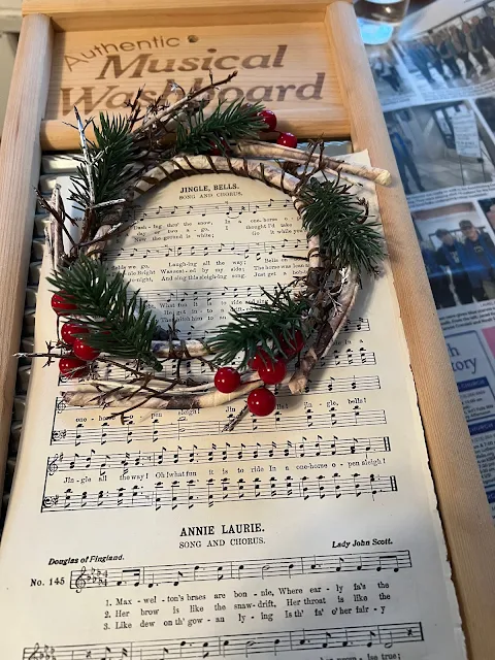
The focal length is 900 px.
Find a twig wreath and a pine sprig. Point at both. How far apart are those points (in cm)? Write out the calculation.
Twig wreath: pixel (248, 330), depth ≈ 42.9 cm
Pine sprig: pixel (108, 310), depth ≈ 42.5 cm
Offset across the image ≈ 6.6 cm
Depth offset = 42.9 - 42.5 = 0.4 cm
Straight-line distance = √(offset across the image² + depth offset²) = √(6.6² + 0.4²) = 6.6 cm
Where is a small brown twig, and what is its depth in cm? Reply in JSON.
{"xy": [179, 104], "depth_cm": 50.8}
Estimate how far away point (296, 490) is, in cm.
43.0
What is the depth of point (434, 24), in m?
0.681
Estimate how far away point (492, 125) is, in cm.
62.6
